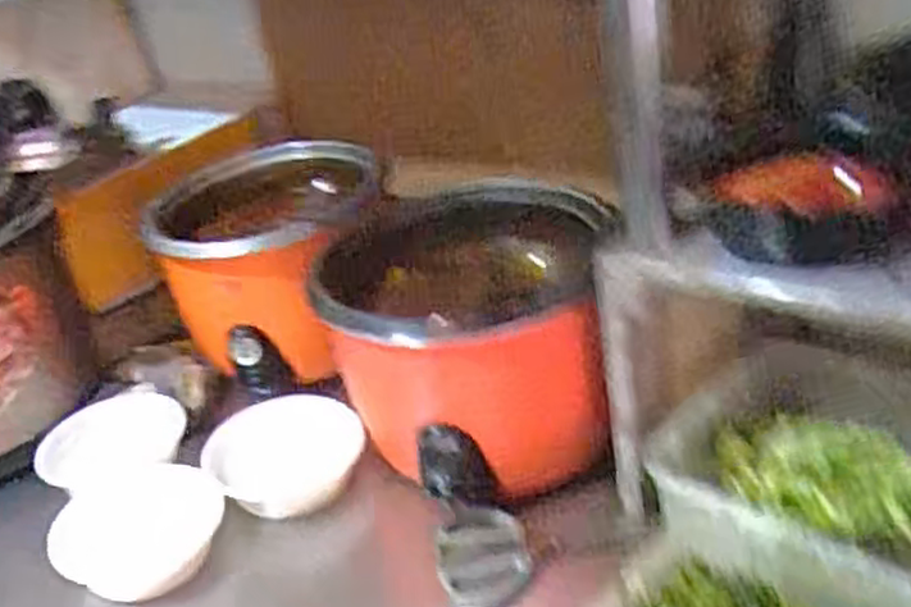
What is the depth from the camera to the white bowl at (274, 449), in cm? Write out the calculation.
Edge pixels: (202, 447), (367, 447)
Physical size across the line of sight ~ 16.9 cm
Apparent size = 367 - 202 = 165 px
Focal length ~ 900 px
Distance = focal length * physical size / apparent size = 900 * 16.9 / 165 = 92.2 cm
